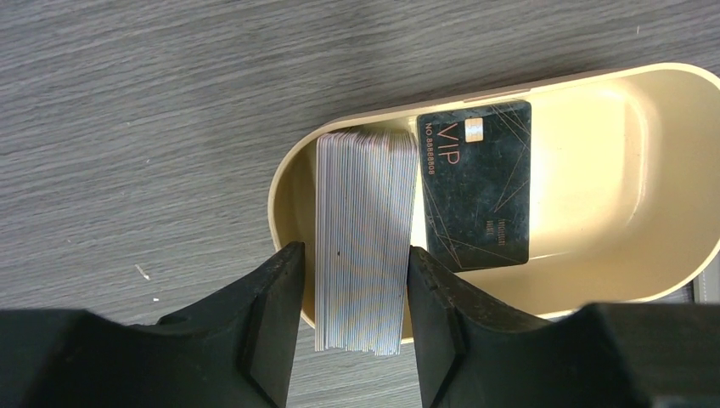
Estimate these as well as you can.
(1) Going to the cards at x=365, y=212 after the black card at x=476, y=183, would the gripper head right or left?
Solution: left
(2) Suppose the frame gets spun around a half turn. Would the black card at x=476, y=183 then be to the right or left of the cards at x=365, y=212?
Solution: left
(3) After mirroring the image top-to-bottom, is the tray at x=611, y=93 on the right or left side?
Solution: right
